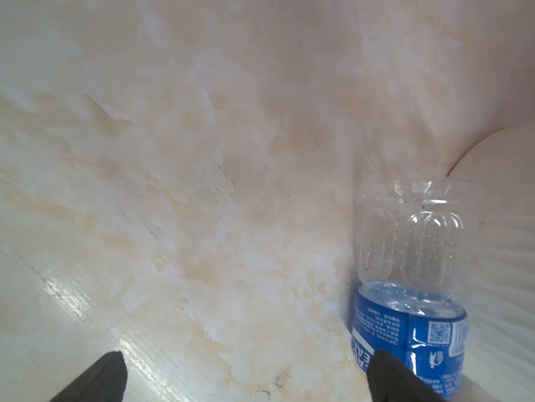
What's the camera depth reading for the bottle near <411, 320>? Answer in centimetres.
15.1
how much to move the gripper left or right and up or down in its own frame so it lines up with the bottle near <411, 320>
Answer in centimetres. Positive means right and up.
9.9, -2.9
